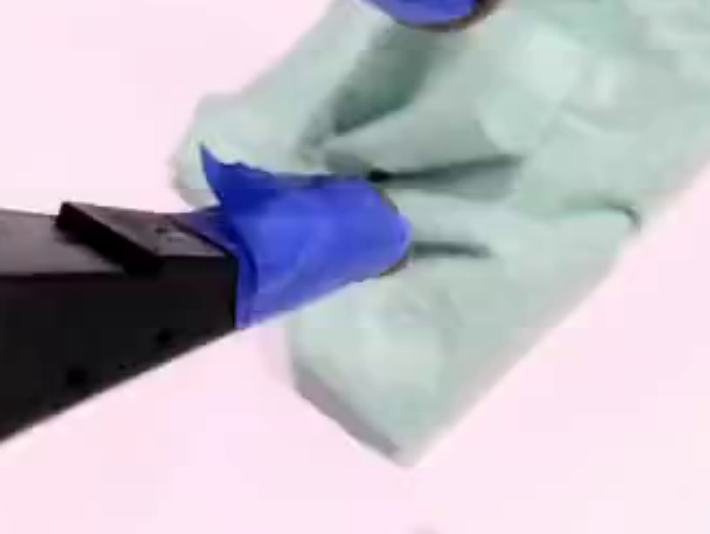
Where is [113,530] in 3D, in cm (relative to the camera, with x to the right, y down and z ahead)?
(-5.9, 7.4, 25.7)

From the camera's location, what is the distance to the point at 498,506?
8.53 inches

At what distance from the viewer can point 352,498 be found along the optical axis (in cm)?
23.3

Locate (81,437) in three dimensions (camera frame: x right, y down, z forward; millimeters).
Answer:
(-72, 51, 273)

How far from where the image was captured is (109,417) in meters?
0.27

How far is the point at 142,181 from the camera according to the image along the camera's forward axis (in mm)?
305

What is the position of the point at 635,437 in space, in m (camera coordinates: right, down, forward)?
(0.065, 0.044, 0.211)

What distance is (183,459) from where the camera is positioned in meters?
0.26

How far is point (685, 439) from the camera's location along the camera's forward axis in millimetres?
206

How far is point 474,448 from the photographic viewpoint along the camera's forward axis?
0.739ft

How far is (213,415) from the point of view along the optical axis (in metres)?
0.26

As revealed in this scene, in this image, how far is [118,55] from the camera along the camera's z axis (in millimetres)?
338
